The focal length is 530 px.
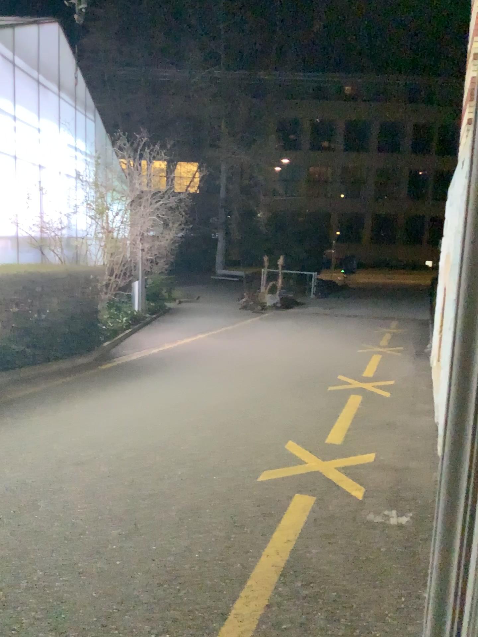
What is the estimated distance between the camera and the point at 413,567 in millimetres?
2957

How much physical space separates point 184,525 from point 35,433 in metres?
2.23

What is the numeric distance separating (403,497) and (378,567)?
3.12 ft

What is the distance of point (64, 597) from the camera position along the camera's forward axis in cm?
264

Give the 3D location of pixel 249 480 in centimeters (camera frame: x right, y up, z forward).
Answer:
(8, -130, 407)

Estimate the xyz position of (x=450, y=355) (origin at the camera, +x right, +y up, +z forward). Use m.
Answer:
(0.37, -0.08, 0.91)

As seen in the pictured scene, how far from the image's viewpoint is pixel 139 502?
3654 mm

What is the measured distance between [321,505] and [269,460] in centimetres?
84

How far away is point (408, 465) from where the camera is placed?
4.35m

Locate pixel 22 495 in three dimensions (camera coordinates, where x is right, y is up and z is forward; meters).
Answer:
(-1.52, -1.29, 3.71)

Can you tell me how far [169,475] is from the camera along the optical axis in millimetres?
4121

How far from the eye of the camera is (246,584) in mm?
2779

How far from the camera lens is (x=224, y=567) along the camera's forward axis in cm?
293

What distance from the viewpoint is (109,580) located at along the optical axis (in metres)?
2.79

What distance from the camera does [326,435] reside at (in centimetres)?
499
